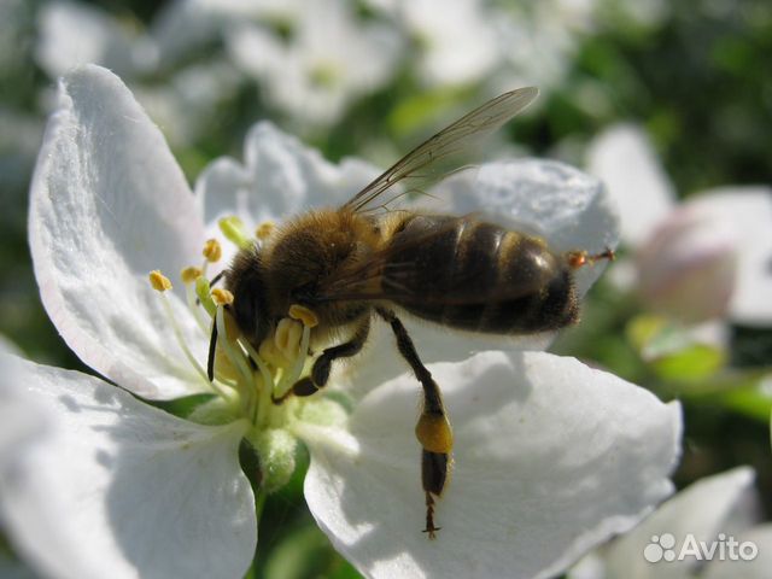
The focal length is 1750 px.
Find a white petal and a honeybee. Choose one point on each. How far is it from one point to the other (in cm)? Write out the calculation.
White petal: at (113, 235), depth ~ 6.5 cm
Honeybee: at (404, 279), depth ~ 5.8 cm
Difference across the image ~ 1.1 cm
Depth difference = 6.5 - 5.8 = 0.7 cm
Total distance = sqrt(difference across the image**2 + depth difference**2) = sqrt(1.1**2 + 0.7**2) = 1.3 cm
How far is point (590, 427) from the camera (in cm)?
5.9
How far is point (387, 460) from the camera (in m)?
0.064
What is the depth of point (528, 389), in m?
0.062
